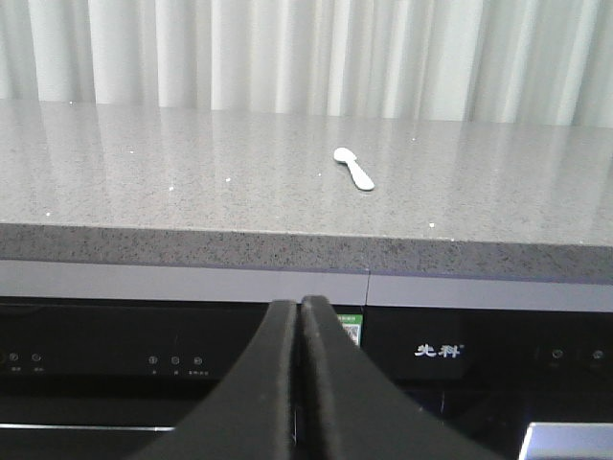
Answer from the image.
Question: The spot at pixel x=577, y=85 and the spot at pixel x=385, y=206: which is further from the camera?
Answer: the spot at pixel x=577, y=85

Question: What's the camera's distance to the spot at pixel x=208, y=342? No need to be exact.
Answer: about 0.52 m

Question: How big is the depth gap between the spot at pixel x=538, y=290 and the spot at pixel x=308, y=409? No need to be exact.
Answer: about 0.41 m

Question: How far away does the spot at pixel x=504, y=280 sit from the point where this was shot? No need to be exact.
Answer: about 0.49 m

